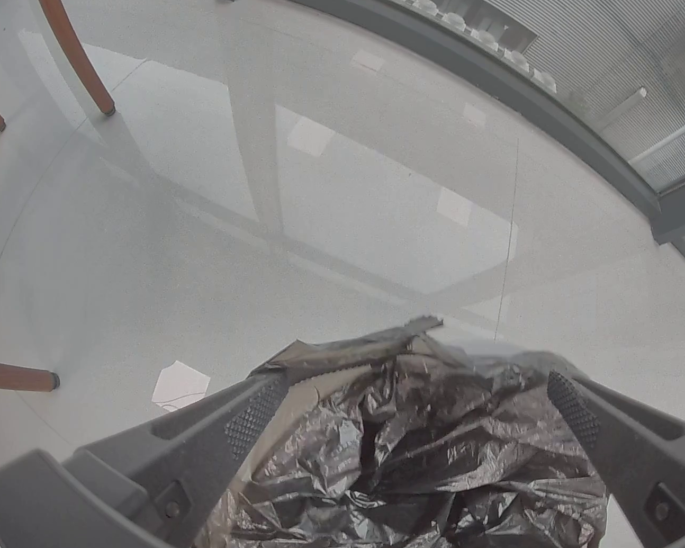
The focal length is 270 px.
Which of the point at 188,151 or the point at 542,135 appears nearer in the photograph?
the point at 188,151

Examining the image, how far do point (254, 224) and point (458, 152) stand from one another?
0.371 meters

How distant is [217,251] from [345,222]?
17.3cm

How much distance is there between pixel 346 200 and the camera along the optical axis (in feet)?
1.281

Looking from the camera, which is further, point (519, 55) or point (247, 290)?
point (519, 55)

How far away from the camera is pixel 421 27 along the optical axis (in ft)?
1.512

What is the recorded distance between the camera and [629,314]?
0.422 meters

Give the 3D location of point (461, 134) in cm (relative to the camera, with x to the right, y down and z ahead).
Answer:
(22.4, -27.2, 45.9)

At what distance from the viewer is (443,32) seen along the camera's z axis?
1.526ft

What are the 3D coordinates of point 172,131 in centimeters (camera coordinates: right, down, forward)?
(-27.7, -20.9, 37.7)

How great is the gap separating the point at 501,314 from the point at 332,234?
285 mm

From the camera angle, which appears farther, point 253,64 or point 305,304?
point 253,64

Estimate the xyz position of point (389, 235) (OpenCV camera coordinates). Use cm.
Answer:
(6.7, -5.5, 38.8)

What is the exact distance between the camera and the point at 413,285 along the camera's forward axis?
37.5 cm

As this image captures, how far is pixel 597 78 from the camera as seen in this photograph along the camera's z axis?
375 millimetres

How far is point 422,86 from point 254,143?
36.0 centimetres

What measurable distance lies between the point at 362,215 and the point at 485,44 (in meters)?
0.546

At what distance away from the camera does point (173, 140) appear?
37.3 cm

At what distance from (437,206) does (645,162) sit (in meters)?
0.773

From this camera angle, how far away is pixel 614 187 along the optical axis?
519mm

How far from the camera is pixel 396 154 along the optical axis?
16.63 inches
